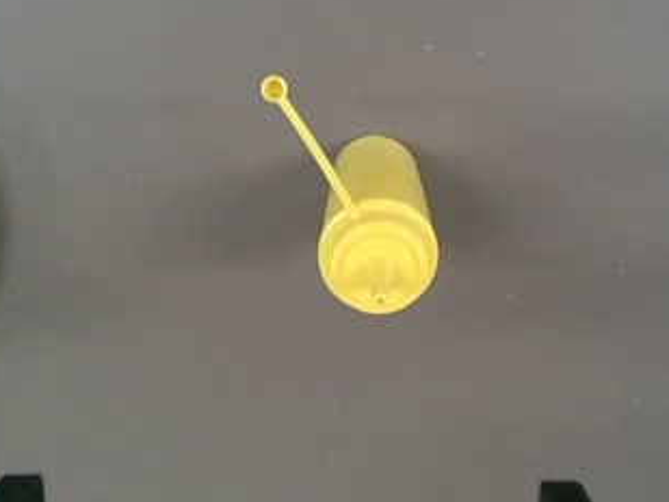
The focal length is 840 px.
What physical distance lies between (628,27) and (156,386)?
1.103 feet

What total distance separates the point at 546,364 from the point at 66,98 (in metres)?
0.31

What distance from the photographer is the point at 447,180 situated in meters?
0.46

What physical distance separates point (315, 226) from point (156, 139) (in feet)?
0.33

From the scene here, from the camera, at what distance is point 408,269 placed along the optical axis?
0.32m

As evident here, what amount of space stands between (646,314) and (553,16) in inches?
7.07

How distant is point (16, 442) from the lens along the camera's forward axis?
20.62 inches

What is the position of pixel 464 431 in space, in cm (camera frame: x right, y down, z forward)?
(7.8, 10.8, 50.9)

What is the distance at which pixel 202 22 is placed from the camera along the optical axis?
439 millimetres

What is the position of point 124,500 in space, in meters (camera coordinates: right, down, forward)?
(-0.130, 0.154, 0.534)

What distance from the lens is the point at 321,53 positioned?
0.44 metres

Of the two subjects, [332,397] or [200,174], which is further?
[332,397]

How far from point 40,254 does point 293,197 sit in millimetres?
150

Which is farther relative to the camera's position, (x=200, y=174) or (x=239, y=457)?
(x=239, y=457)

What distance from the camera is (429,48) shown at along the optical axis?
17.23 inches

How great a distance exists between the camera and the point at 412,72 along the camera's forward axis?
17.40 inches

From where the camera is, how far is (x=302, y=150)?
1.503ft

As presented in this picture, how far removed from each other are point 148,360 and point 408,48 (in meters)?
0.24

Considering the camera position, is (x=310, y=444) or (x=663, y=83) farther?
(x=310, y=444)

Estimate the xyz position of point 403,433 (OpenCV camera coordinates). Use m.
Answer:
(0.042, 0.109, 0.511)

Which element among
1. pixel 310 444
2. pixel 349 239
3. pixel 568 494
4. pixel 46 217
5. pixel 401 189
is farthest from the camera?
pixel 310 444

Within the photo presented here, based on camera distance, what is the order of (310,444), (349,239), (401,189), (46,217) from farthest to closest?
(310,444) > (46,217) > (401,189) > (349,239)

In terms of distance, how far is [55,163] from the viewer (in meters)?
0.47
